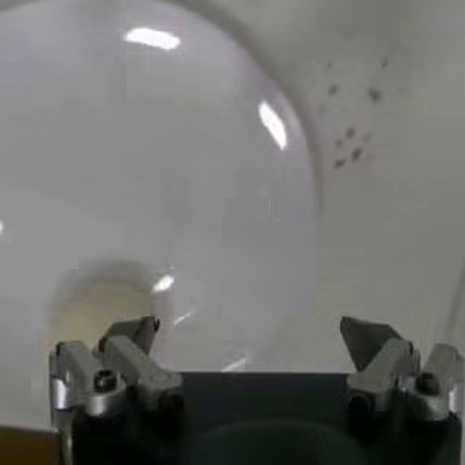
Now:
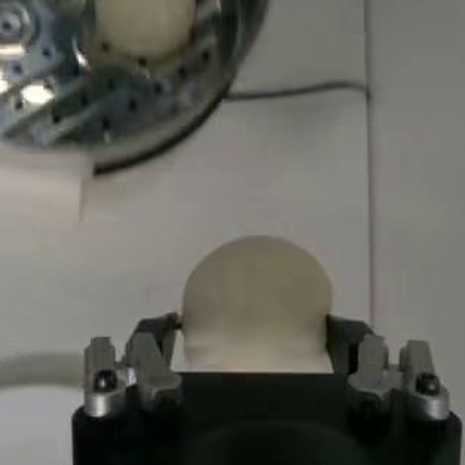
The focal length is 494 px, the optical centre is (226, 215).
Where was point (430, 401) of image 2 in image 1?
on the gripper
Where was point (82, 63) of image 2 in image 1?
out of view
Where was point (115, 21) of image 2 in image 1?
out of view
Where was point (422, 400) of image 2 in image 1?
on the gripper
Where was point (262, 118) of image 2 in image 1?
out of view
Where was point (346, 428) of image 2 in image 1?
on the gripper
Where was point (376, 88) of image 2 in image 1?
out of view
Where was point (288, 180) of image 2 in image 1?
out of view
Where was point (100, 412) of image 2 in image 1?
on the gripper
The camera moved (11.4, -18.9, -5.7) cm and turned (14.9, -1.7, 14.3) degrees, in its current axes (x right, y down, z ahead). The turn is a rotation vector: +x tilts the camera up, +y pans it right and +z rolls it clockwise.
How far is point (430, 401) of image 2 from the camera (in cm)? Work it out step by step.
Match in image 1: it moves with the camera, so can't triangulate
Estimated depth ~ 14.8 cm
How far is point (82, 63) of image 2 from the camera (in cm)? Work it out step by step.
Match in image 1: out of view, so can't triangulate
Estimated depth ~ 37.1 cm
